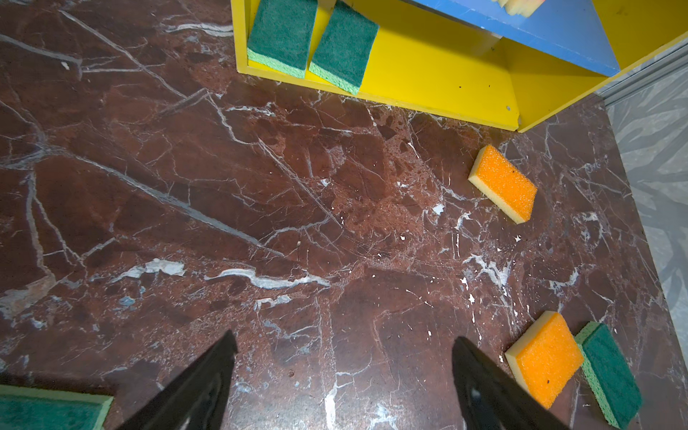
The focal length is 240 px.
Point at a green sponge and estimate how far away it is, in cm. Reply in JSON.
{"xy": [605, 368], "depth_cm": 36.1}
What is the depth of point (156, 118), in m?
0.26
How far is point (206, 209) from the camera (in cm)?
25.2
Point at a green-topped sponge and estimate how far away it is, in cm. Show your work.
Position in the image: (342, 52)
Endpoints: (322, 37), (369, 57)
Apparent size = √((369 - 322)² + (57 - 37)²) = 51 px
Real size ≈ 6.8 cm
Distance from the camera = focal length × real size / apparent size = 240 × 6.8 / 51 = 32.0 cm
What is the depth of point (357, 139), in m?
0.34
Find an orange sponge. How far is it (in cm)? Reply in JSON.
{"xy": [543, 357], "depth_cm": 32.4}
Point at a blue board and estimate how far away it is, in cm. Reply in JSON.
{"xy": [562, 30], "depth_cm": 30.5}
